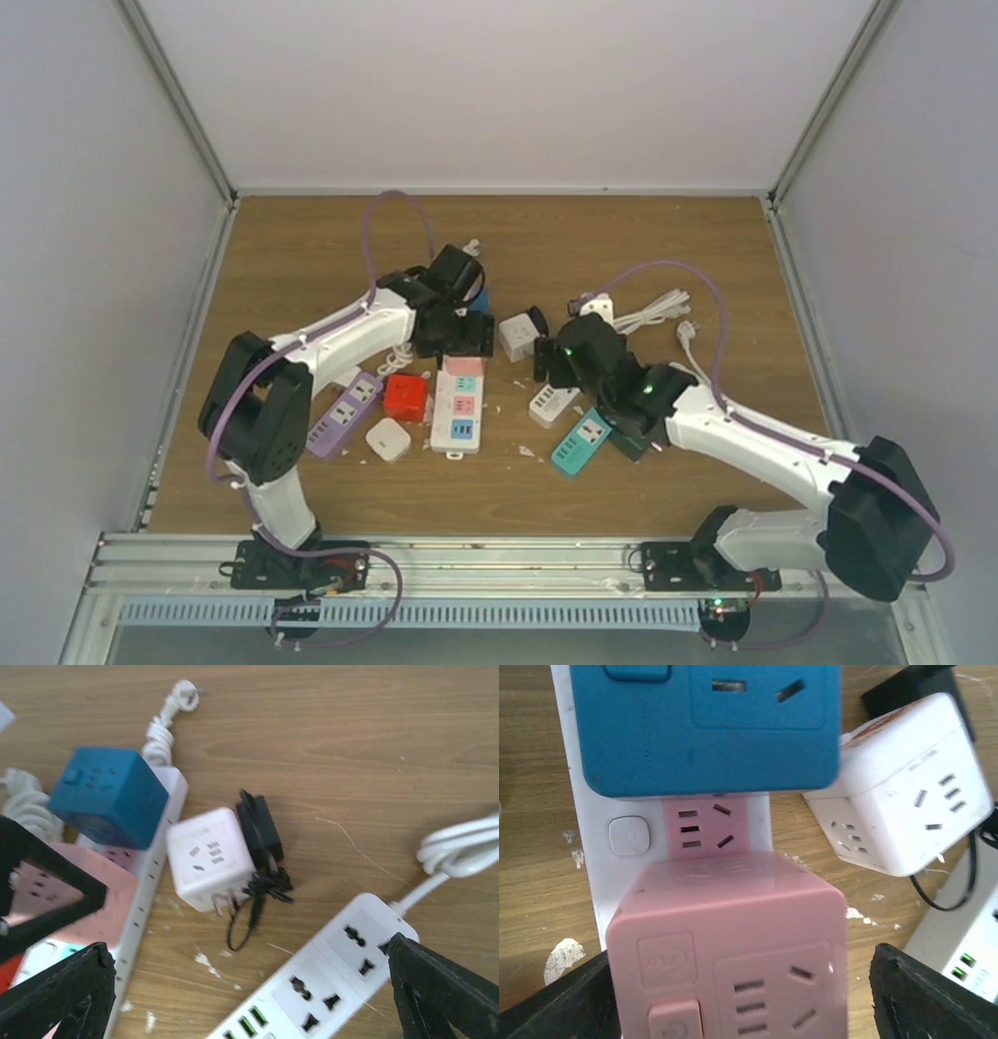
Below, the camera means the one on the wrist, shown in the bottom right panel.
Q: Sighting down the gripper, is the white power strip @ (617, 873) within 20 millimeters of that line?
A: No
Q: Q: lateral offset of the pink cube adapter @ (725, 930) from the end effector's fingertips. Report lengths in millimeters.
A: 6 millimeters left
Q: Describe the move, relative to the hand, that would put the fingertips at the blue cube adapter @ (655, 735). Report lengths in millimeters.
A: 20 millimeters left; 67 millimeters up; 3 millimeters back
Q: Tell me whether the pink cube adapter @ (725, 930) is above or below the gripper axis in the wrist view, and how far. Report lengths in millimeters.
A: 25 millimeters up
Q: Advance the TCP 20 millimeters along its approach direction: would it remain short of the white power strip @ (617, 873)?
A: Yes
